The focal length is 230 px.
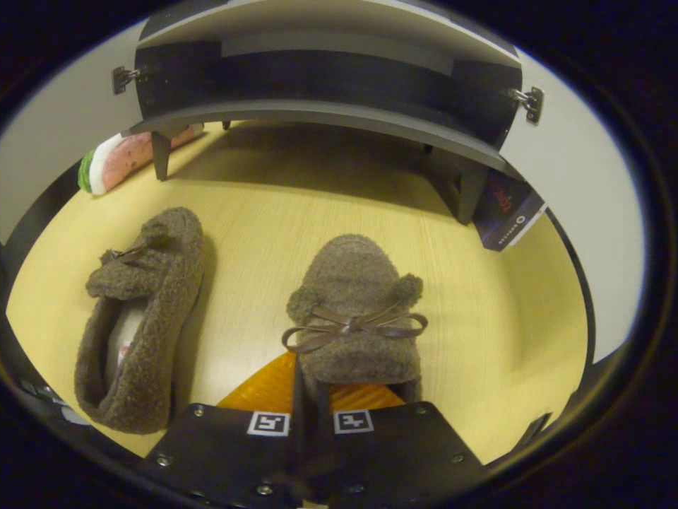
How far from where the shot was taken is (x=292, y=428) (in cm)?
5.8

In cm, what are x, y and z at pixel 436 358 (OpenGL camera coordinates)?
(8.4, -9.6, -15.9)

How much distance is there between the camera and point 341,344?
101 mm

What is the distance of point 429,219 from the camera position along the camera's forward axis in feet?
0.890

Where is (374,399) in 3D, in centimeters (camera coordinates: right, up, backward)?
(1.9, -7.5, -8.4)

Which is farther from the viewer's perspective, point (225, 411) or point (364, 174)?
point (364, 174)

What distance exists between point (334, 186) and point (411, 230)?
114 millimetres

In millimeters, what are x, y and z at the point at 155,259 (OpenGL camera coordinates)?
(-115, -3, -108)

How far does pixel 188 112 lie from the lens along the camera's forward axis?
0.174 m

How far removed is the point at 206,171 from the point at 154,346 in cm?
28.5

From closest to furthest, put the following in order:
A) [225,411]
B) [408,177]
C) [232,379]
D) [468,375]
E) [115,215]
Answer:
[225,411] → [232,379] → [468,375] → [115,215] → [408,177]

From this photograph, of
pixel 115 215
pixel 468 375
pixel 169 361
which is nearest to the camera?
pixel 169 361

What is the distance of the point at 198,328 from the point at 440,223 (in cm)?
29.3

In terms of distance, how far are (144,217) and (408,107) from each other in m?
0.408

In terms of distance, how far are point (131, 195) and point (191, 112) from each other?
0.557 feet

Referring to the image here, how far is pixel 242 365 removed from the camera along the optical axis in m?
0.131

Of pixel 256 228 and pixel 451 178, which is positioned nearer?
pixel 256 228

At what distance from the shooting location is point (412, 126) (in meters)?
0.179

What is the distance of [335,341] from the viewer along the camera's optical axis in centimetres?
10.3

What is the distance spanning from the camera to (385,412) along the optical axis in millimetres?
66

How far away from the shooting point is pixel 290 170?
0.291 meters

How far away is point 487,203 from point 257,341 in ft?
1.053

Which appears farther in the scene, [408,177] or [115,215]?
[408,177]
